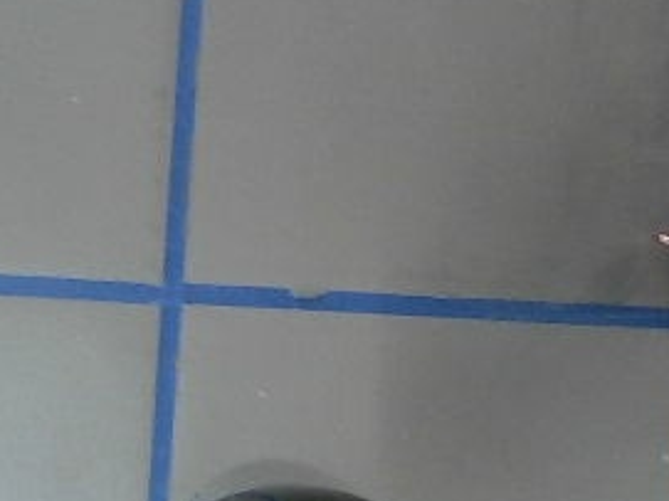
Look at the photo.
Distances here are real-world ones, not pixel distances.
- straight-line distance the point at 23,405 to the point at 178,176: 12.9 cm.
- depth reading for the point at 20,354: 51.7 cm.
- the point at 455,87 depth (from camera): 53.6 cm.
- the point at 87,18 to the point at 455,87 straight line: 17.1 cm.
